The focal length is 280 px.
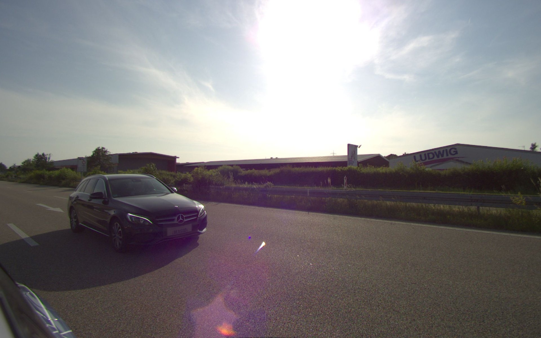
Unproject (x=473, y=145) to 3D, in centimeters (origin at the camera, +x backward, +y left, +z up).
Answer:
(-4234, -3118, 329)

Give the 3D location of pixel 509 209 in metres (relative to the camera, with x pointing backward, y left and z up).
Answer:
(-7.65, -6.60, -1.09)

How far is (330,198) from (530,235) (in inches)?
227

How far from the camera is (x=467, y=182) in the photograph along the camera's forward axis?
2564 cm

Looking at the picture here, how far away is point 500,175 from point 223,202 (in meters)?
24.2

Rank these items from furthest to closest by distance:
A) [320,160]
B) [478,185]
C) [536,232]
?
1. [320,160]
2. [478,185]
3. [536,232]

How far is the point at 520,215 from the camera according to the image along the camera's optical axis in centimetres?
733

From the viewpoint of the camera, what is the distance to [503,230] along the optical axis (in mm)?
6665

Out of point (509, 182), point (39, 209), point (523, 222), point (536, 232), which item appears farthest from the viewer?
point (509, 182)

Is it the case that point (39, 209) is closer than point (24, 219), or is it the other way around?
point (24, 219)

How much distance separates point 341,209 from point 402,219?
2.10 metres

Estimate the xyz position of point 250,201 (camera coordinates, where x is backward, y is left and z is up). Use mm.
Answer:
(-12847, 712, -1503)

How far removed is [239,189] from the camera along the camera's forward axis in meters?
14.3

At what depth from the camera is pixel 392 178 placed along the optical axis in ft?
99.8

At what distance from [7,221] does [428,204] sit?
13.8 metres

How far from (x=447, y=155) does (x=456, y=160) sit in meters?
5.43

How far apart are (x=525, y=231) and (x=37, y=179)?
56.6 m

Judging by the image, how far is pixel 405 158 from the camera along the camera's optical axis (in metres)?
48.6

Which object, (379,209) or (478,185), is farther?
(478,185)

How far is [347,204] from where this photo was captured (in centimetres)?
1030

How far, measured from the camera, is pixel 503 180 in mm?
23705

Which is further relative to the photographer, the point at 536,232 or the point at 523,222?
the point at 523,222

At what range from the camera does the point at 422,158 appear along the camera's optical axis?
46.8m
